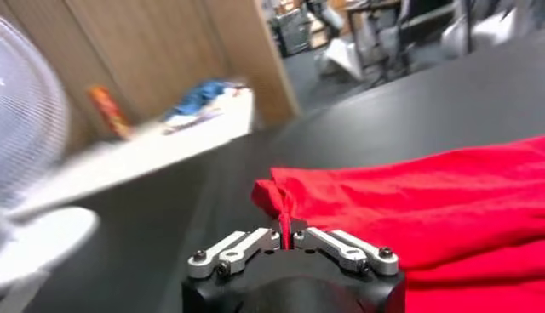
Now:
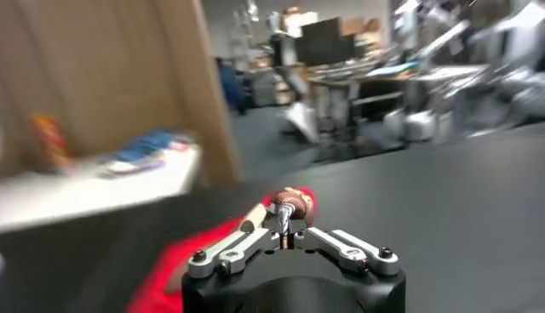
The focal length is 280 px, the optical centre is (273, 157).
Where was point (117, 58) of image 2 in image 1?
[150, 13]
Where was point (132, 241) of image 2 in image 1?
[219, 182]
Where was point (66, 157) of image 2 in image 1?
[127, 124]
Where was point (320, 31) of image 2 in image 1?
out of view
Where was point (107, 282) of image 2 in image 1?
[209, 221]
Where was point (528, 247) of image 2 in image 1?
out of view
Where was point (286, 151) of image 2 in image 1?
[332, 93]
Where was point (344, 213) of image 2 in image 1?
[469, 112]
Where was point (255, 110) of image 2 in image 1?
[288, 58]
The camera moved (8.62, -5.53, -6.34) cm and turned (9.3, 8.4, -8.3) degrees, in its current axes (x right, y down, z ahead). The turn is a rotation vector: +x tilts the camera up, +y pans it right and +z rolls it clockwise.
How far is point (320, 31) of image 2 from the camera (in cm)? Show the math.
Same point in image 1: out of view, so can't triangulate
Depth by eye ≈ 212.8 cm
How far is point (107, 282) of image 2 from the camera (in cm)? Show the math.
Same point in image 1: (209, 221)
Lens distortion: small
With the camera's turn undone = (209, 221) rotated by (-9.3, -8.4, 8.3) degrees = (146, 261)
Shift in x = 146 - 107 = 39 px
Pixels from centre = 146 - 273 = -127 px
Depth = (focal length × move right - pixels from centre × move ahead) / shift = (280 × 8.62 - (-127) × (-6.34)) / 39 = (2413.6 - 805.18) / 39 = 1608.42 / 39 = 41.2 cm
